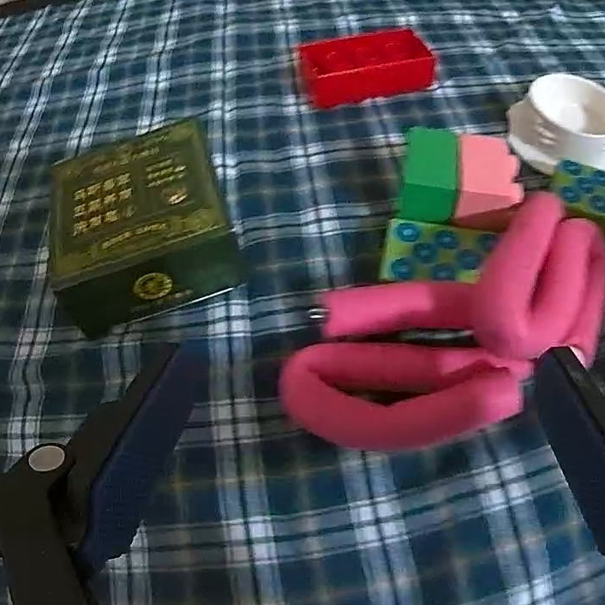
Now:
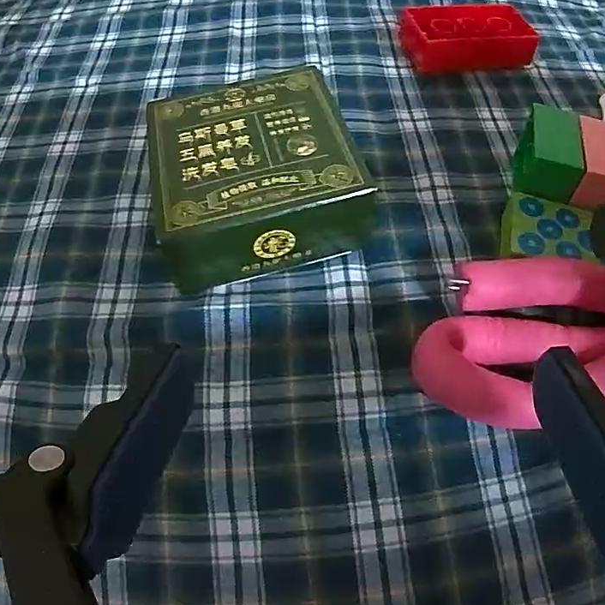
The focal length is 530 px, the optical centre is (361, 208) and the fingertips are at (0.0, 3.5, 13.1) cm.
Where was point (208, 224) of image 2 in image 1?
[89, 272]
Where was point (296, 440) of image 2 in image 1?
[179, 463]
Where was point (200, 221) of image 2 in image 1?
[83, 270]
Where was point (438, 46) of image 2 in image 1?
[330, 80]
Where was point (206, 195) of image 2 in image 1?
[90, 246]
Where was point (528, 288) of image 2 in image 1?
[382, 314]
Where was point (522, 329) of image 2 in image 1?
[387, 355]
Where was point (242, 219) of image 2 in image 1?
[117, 266]
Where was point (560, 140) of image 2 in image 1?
[436, 163]
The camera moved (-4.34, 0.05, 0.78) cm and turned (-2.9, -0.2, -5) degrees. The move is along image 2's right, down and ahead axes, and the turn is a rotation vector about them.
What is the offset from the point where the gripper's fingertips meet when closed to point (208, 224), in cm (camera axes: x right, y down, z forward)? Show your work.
Match in image 1: (89, 272)
Lens distortion: too large to triangulate
Depth by eye ≈ 14.4 cm
Right of the camera = (x − centre x) × depth / focal length = (208 − 361) × 14.4 / 530 = -4.2 cm
Down from the camera = (y − centre y) × depth / focal length = (224 − 208) × 14.4 / 530 = 0.4 cm
Offset = (right, down, depth) − fingertips = (-4.2, 0.4, 14.4) − (0.0, 3.5, 13.1) = (-4.2, -3.1, 1.3) cm
Is that point where the fingertips would close? no
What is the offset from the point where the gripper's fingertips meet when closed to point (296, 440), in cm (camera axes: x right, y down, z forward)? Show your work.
Match in image 1: (179, 463)
Lens distortion: too large to triangulate
Depth by eye ≈ 13.6 cm
Right of the camera ≈ -1.8 cm
Down from the camera ≈ 6.4 cm
Offset = (right, down, depth) − fingertips = (-1.8, 6.4, 13.6) − (0.0, 3.5, 13.1) = (-1.8, 2.9, 0.5) cm
Is that point where the fingertips would close? no
